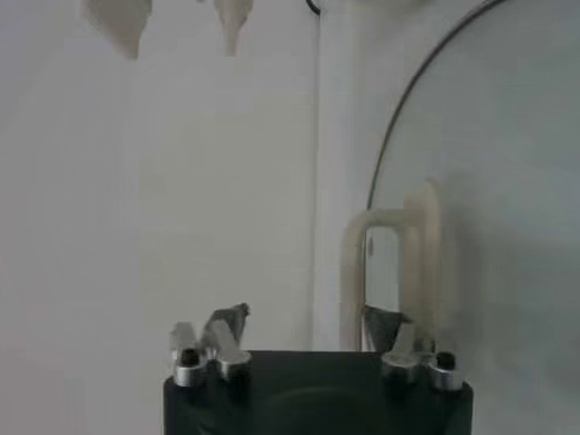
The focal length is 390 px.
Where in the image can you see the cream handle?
[422, 255]

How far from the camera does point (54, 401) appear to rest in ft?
1.725

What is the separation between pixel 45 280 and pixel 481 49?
557mm

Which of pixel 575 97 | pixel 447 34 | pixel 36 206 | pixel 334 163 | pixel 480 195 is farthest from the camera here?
pixel 36 206

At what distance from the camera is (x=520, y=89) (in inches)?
7.31

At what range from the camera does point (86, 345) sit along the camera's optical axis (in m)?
0.527

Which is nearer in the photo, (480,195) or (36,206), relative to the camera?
(480,195)

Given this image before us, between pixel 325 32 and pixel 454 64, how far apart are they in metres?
0.322

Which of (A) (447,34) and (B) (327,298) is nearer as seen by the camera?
(A) (447,34)

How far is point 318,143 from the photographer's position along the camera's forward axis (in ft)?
1.789

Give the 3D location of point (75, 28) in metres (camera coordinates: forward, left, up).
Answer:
(0.506, 0.279, 0.244)

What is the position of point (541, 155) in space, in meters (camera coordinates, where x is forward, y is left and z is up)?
(0.175, -0.113, 0.028)

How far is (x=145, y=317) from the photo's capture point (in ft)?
1.752

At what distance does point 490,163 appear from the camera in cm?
20.6

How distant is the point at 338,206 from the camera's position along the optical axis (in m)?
0.455

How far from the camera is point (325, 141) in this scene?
512 millimetres

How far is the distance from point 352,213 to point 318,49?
0.264 metres

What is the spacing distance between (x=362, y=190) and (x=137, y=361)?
392 millimetres
